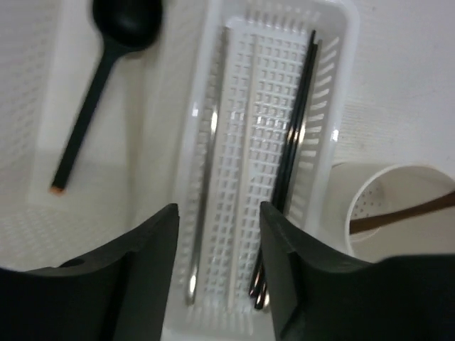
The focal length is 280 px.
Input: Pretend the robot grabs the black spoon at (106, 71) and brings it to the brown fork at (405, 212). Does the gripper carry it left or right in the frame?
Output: right
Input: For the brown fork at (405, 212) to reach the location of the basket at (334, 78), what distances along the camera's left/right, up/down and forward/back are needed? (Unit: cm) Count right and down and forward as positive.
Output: -4.8, -9.8, 0.8
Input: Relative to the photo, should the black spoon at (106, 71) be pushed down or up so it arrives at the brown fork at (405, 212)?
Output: down
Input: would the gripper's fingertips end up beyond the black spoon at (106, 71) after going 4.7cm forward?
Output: Nope.
